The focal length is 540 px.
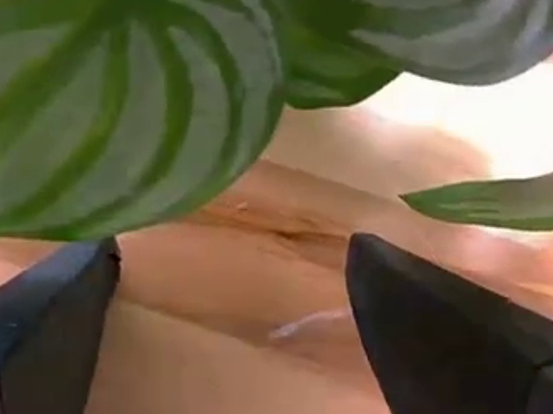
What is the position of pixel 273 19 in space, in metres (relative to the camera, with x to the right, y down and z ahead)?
(-0.001, -0.024, 0.069)

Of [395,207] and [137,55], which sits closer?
[137,55]

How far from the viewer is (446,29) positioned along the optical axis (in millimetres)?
75

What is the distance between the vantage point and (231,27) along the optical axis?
0.220ft

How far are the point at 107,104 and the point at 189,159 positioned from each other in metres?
0.013

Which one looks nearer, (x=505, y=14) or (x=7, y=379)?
(x=7, y=379)

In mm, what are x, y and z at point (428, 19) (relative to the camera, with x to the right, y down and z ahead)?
(20, -25, 73)

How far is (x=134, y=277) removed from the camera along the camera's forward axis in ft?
0.364

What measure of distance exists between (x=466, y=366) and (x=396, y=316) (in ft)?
0.058

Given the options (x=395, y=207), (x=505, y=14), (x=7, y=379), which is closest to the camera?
(x=7, y=379)

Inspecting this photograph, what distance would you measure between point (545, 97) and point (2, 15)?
161 mm

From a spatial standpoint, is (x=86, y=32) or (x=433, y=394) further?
(x=433, y=394)

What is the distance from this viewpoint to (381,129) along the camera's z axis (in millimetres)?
146

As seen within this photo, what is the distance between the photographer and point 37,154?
0.066 metres

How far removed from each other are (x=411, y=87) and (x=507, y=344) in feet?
0.332

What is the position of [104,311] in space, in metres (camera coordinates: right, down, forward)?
(-0.032, 0.019, 0.099)

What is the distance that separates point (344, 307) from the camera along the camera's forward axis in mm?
123

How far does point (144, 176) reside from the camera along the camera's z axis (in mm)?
71

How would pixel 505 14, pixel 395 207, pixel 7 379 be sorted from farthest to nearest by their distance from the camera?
pixel 395 207 → pixel 505 14 → pixel 7 379

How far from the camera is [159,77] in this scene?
0.066m

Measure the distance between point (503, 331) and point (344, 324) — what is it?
0.051 meters

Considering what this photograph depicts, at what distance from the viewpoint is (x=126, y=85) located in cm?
6.6

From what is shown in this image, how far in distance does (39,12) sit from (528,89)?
0.504 feet
